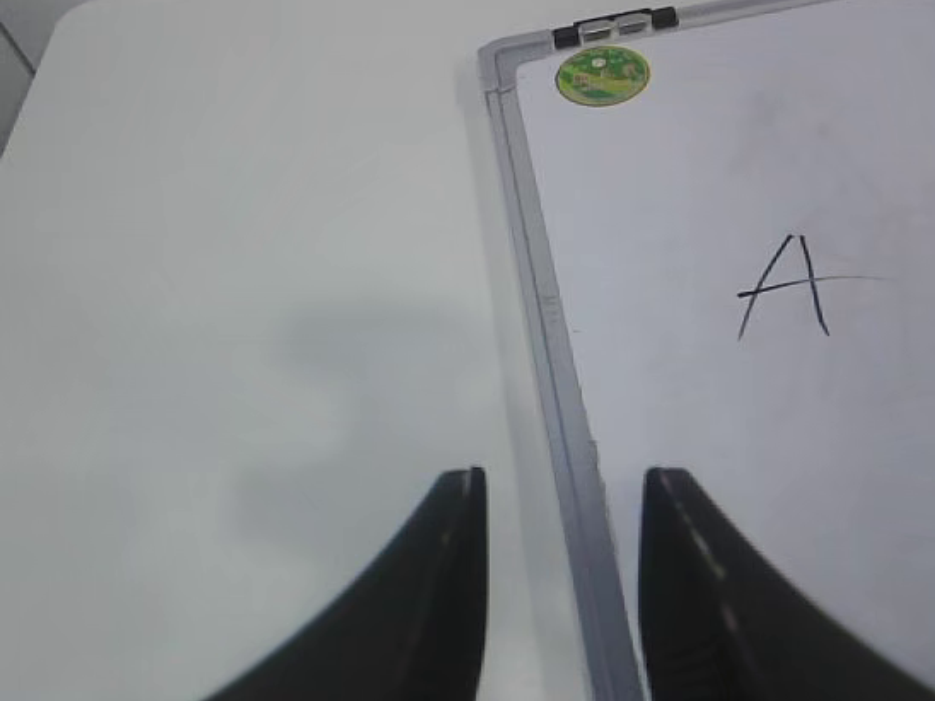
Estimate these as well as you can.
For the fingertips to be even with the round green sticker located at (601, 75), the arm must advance 41.0 centimetres.
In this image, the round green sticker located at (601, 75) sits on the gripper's right.
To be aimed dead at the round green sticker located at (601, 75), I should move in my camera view up.
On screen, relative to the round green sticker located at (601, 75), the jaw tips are lower.
